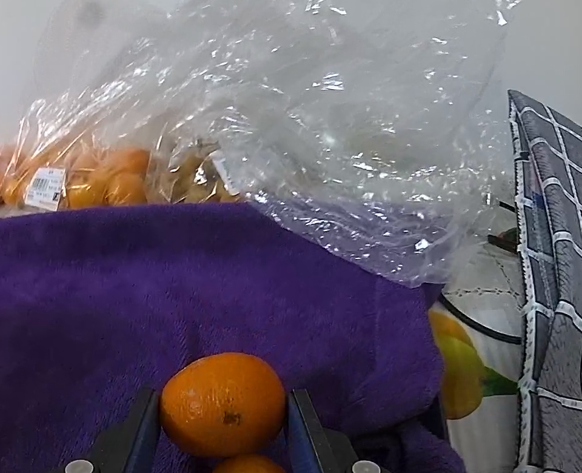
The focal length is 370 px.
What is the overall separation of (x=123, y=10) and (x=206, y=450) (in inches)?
13.99

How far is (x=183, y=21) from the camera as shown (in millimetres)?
278

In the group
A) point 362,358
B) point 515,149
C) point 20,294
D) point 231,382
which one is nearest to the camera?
point 231,382

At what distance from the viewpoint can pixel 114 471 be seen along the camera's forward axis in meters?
0.065

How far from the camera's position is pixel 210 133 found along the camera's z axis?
25.0cm

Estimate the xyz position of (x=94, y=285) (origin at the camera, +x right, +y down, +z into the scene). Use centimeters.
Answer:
(-11.6, 2.6, 19.9)

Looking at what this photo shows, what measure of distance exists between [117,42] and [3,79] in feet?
0.535

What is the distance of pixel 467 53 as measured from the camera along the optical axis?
15.2 cm

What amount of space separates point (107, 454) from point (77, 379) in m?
0.094

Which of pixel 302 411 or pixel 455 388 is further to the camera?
pixel 455 388

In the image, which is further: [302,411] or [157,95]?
[157,95]

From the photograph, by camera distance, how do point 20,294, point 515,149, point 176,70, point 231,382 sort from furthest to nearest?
point 176,70 → point 515,149 → point 20,294 → point 231,382

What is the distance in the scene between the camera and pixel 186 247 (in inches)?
8.22

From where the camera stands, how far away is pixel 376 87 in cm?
20.4

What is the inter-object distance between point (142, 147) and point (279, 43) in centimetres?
14.3

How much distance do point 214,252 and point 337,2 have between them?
17.6 centimetres

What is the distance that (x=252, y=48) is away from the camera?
0.240 m

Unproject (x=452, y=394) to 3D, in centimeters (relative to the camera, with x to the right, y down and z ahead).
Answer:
(8.0, 7.0, 15.5)

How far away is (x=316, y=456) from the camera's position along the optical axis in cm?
8.1

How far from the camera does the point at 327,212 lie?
0.195m

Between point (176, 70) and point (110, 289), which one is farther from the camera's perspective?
point (176, 70)

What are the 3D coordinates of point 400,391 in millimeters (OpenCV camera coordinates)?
(41, 53, 122)

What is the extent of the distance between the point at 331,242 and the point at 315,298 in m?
0.030
